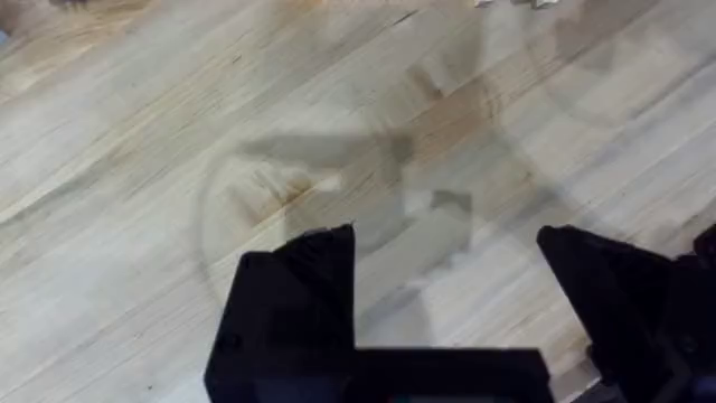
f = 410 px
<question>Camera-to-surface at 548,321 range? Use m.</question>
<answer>0.448</answer>
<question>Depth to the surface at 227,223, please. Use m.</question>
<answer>0.411</answer>
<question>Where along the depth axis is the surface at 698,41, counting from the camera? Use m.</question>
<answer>0.452</answer>
